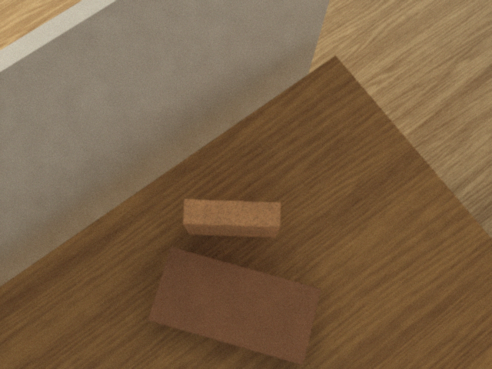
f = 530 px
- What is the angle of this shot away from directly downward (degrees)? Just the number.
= 14
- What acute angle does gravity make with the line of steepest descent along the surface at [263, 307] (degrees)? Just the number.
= 90
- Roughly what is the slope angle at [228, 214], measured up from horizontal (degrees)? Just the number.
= 0
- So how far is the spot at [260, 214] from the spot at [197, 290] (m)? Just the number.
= 0.158
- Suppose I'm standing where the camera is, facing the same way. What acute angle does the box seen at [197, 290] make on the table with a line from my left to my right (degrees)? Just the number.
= 16
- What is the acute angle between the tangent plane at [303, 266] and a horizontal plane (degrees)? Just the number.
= 0
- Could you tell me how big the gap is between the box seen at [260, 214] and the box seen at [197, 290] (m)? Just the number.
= 0.030
